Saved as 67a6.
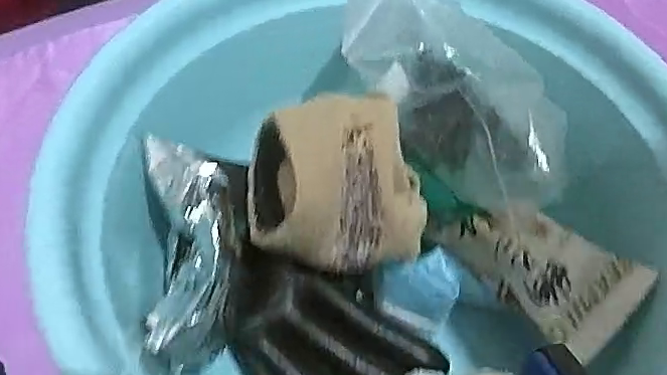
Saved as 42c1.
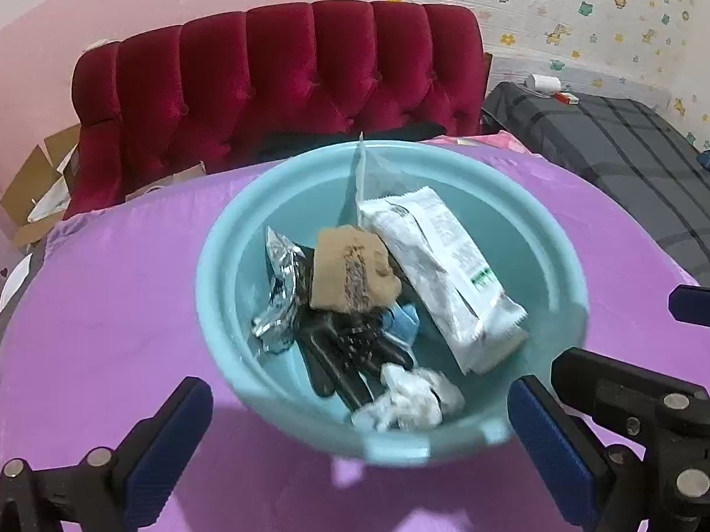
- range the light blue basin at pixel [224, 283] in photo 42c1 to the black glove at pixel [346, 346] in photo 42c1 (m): 0.100
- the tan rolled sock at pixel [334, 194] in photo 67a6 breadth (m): 0.067
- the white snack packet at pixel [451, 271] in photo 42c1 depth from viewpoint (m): 0.240
